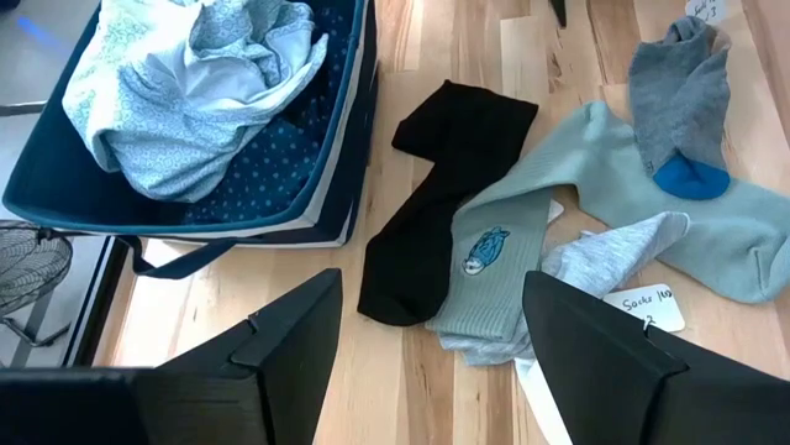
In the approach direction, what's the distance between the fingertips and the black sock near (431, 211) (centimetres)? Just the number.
23.3
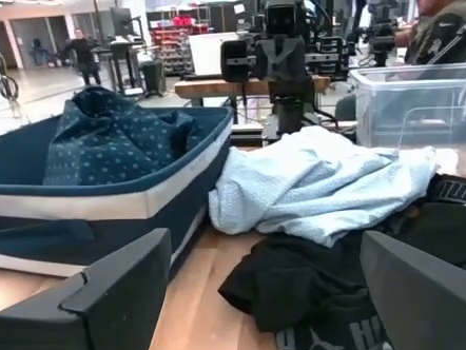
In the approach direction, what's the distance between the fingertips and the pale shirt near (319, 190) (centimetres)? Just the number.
28.8
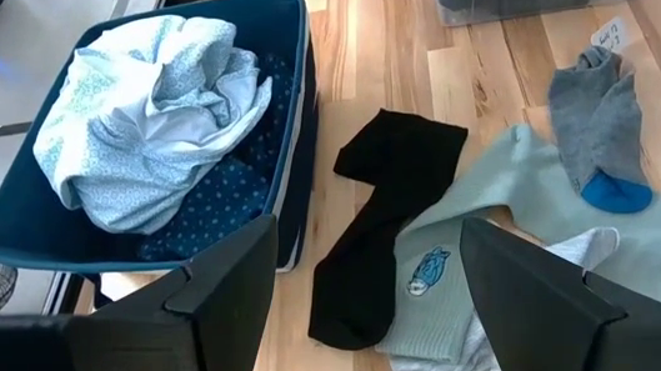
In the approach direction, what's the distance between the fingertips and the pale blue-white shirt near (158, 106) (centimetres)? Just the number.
24.0
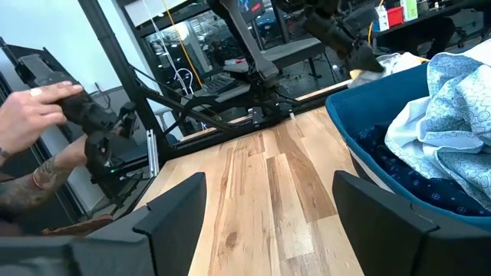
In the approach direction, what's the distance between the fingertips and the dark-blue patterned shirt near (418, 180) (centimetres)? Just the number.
8.6
